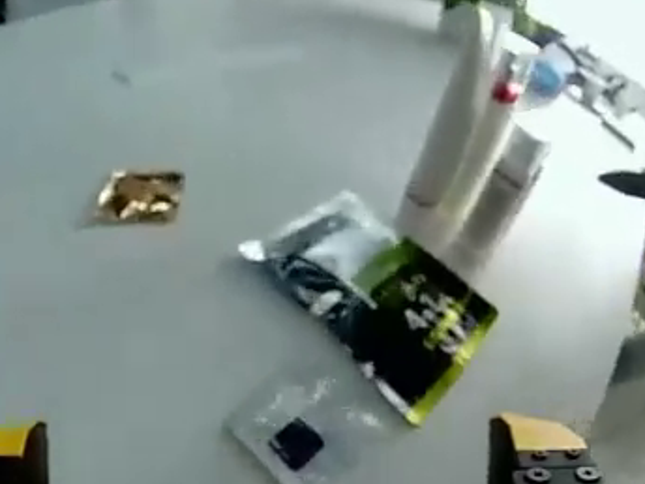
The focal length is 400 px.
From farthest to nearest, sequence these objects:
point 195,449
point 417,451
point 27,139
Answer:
point 27,139 > point 417,451 > point 195,449

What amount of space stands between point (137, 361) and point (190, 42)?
532 millimetres

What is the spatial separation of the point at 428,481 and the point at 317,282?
0.14 meters

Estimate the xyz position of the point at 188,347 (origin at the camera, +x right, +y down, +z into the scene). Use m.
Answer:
(-0.073, 0.059, 0.206)

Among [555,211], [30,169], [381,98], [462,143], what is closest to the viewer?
[462,143]

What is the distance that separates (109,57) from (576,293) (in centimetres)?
64.5

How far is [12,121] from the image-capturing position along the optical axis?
1.063 feet

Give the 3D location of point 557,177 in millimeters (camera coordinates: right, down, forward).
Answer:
(334, -90, 482)

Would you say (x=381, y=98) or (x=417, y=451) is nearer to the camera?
(x=417, y=451)

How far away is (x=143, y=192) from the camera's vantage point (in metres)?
0.28

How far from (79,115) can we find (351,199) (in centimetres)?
29.5

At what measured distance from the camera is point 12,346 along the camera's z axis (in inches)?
6.79

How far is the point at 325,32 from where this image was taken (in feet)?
2.30

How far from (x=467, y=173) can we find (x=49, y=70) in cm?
53.8

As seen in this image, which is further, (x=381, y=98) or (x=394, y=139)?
(x=381, y=98)

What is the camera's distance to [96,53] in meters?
0.48

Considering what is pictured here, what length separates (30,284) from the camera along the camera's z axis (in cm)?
20.4

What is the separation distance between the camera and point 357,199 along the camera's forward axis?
32.9cm

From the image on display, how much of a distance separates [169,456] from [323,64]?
547 millimetres

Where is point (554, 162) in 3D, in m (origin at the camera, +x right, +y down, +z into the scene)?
(0.354, -0.119, 0.518)

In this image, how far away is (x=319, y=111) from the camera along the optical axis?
0.44m

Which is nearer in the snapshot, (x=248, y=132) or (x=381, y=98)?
(x=248, y=132)

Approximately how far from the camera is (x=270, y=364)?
8.32 inches
